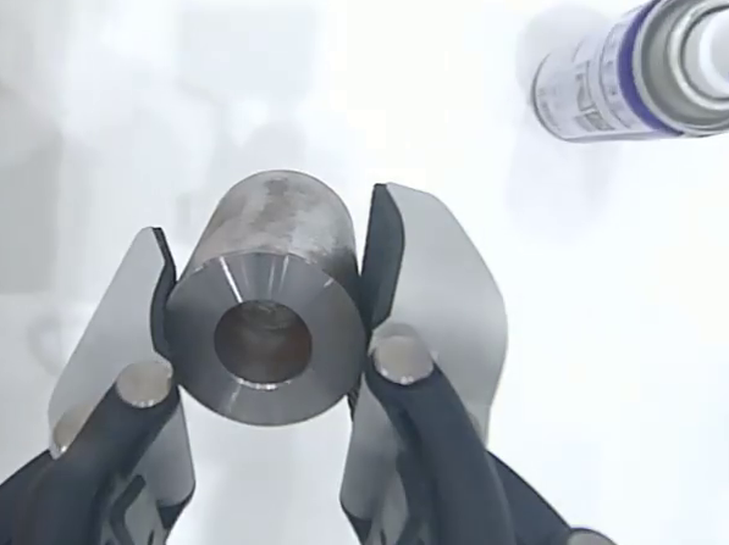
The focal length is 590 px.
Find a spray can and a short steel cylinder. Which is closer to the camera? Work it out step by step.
Spray can: pixel (631, 78), depth ~ 17.6 cm
Short steel cylinder: pixel (266, 324), depth ~ 10.9 cm
Depths: 10.9 < 17.6
Closer: short steel cylinder
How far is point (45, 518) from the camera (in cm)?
7.0
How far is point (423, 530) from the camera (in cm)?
7.0
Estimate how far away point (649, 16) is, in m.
0.171
